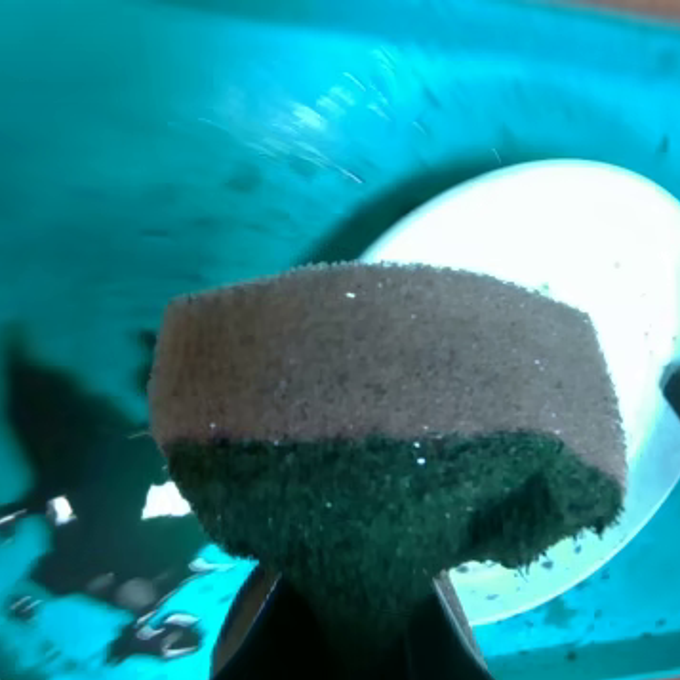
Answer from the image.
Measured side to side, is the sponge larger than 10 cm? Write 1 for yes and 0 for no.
0
